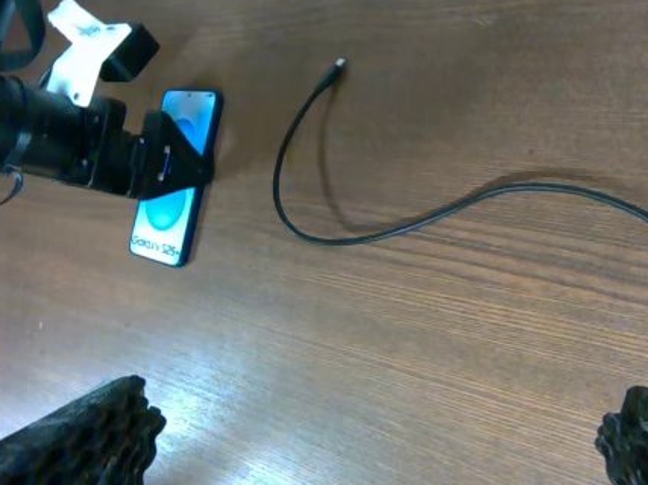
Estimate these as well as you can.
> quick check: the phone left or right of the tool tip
left
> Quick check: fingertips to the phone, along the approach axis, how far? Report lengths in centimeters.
~32.4 centimetres
